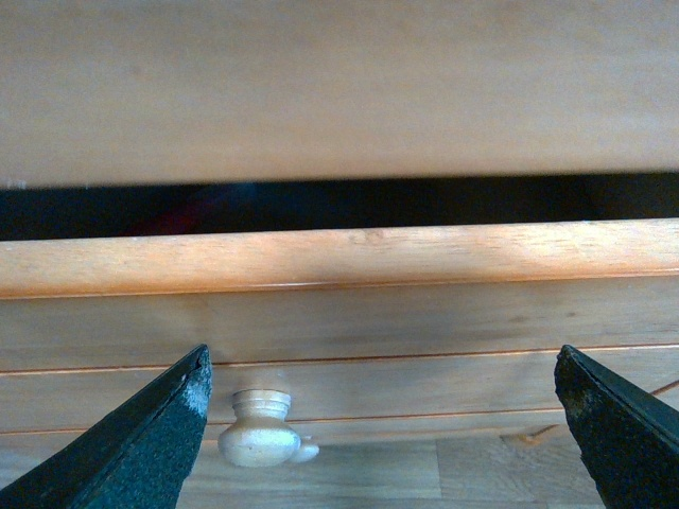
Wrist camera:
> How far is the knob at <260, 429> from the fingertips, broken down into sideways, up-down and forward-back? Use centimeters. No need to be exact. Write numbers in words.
three centimetres left, three centimetres down and zero centimetres back
